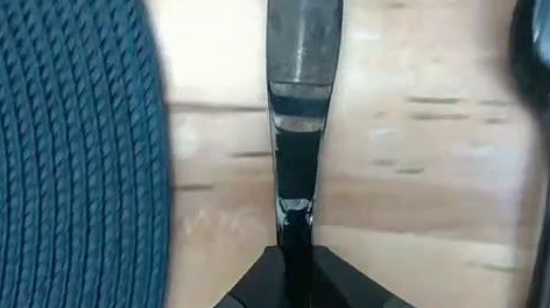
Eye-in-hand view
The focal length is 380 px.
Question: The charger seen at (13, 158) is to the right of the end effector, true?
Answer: no

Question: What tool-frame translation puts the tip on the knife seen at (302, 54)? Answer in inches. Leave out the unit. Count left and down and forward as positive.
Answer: (-0.1, -2.2, +0.6)

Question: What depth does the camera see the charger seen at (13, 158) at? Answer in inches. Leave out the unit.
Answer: 4.5

